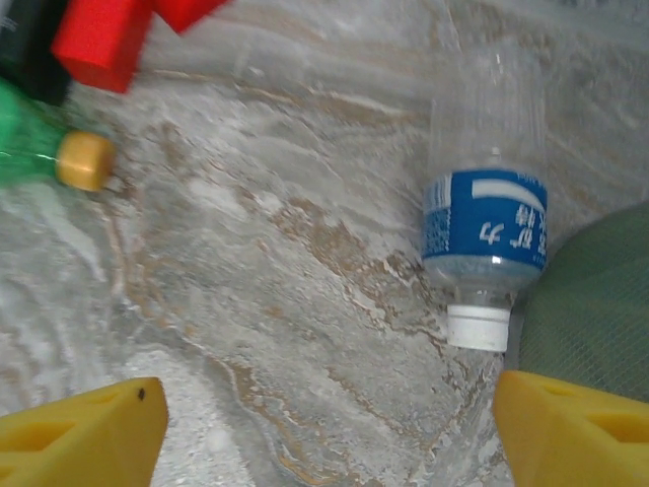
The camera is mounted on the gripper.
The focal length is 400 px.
Q1. What movement along the gripper's own three axes takes its tips to the red block at (97, 45), in cm?
A1. left: 13cm / up: 8cm / forward: 17cm

Q2. Would a move to the left bring the gripper in line with the green bottle at (39, 146)? Answer yes or no.
A2. yes

Q3. The blue-labelled bottle at (485, 197): how do the jaws need to move on all three axes to get there, in cm?
A3. right: 8cm / up: 1cm / forward: 11cm

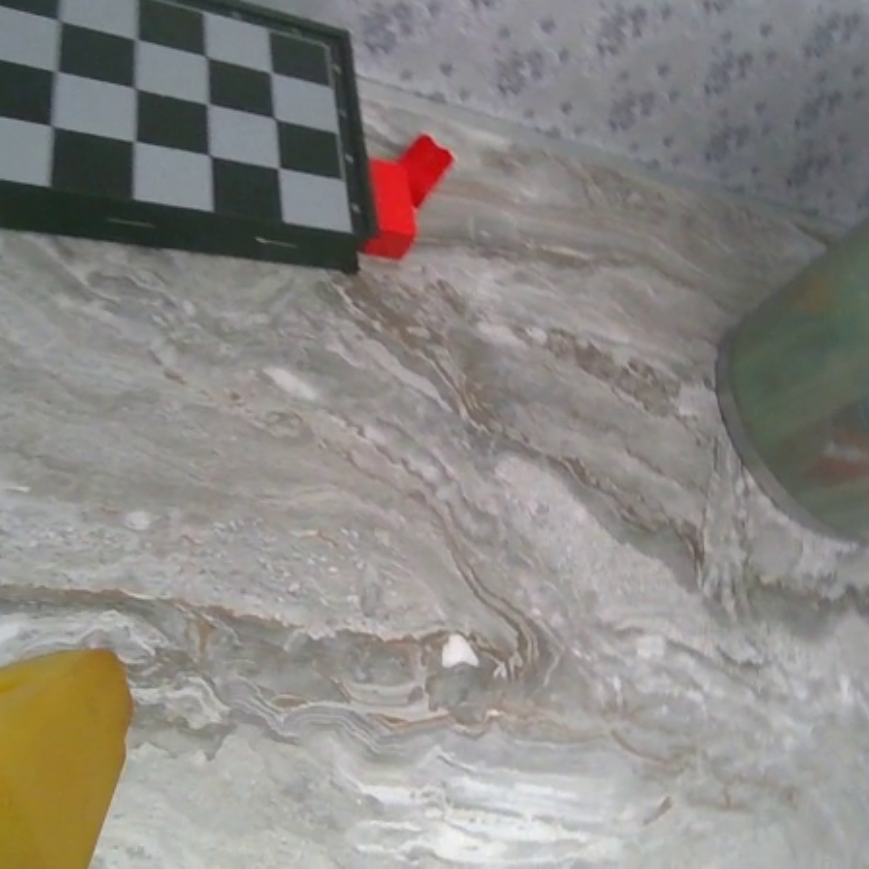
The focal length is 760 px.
Q4. What movement along the gripper's own three axes takes its tips to the checkerboard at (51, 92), in cm?
A4. left: 24cm / up: 5cm / forward: 37cm

